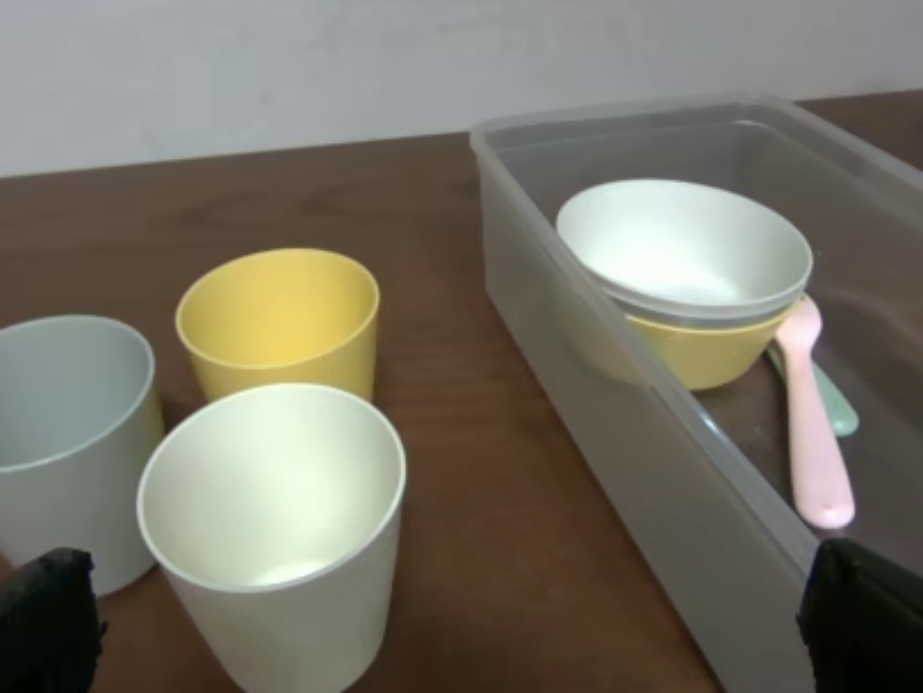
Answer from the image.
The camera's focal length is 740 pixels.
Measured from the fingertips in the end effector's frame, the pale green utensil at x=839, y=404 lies 188 mm to the right, 113 mm down and 220 mm forward.
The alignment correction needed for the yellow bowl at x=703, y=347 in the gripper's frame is 117 mm to the right and 81 mm down.
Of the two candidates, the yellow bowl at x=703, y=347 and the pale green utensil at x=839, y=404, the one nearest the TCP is the yellow bowl.
